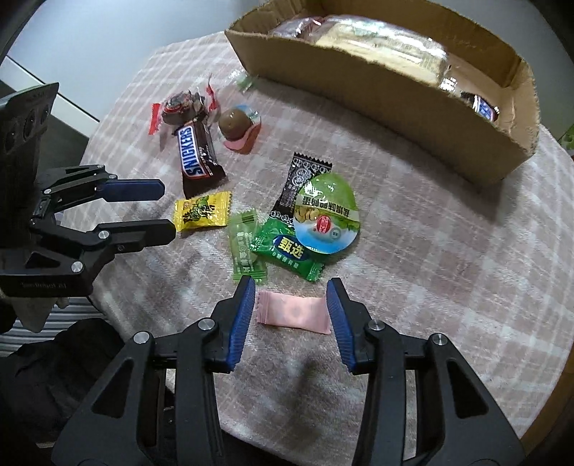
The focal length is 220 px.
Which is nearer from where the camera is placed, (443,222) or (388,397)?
(388,397)

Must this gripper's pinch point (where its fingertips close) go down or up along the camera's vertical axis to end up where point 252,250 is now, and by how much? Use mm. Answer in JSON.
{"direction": "up", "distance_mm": 22}

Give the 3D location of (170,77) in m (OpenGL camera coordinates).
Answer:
(-0.177, 0.225, -0.242)

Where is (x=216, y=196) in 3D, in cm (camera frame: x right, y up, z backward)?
(-5.5, 2.3, -16.2)

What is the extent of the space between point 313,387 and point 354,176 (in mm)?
147

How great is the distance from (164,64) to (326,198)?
0.39 metres

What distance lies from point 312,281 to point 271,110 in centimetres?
14.5

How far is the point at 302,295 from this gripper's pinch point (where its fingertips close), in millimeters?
12

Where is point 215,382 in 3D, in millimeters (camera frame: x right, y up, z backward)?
(-56, -121, -133)

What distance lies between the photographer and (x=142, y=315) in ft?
0.53

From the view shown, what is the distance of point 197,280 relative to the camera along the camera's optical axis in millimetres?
155

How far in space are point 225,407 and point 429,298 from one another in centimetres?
17.1

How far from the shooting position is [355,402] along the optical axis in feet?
0.35

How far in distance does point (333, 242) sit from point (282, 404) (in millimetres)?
121

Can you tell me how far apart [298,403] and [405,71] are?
0.24 m

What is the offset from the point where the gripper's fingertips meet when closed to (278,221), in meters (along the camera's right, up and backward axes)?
(-0.007, 0.040, -0.018)

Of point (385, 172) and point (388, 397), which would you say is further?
point (385, 172)

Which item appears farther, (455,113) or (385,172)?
(385,172)

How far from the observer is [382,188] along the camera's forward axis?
139 mm

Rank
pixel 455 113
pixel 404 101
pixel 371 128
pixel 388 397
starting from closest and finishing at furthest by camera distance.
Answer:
pixel 388 397
pixel 455 113
pixel 404 101
pixel 371 128

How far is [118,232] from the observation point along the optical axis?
4.05 inches

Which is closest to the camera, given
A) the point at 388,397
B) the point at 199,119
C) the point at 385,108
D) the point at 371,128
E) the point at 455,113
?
the point at 388,397

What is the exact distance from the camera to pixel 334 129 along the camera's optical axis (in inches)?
6.17

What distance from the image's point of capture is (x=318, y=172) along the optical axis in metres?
0.14

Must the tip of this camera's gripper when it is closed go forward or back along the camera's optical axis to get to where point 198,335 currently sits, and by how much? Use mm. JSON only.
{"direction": "back", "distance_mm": 60}

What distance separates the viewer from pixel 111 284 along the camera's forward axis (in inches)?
7.12

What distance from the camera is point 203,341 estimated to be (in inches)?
2.66
